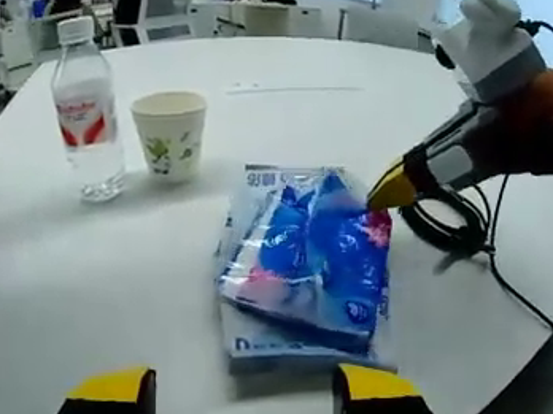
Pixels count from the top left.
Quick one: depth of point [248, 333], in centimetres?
Approx. 18.8 centimetres

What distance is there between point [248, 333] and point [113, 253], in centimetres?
Approx. 13.5 centimetres

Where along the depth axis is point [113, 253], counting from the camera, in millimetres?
Approx. 246 millimetres

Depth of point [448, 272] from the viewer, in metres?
Approx. 0.270 metres

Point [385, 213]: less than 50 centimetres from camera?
Yes

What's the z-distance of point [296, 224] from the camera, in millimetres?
Approx. 251 millimetres

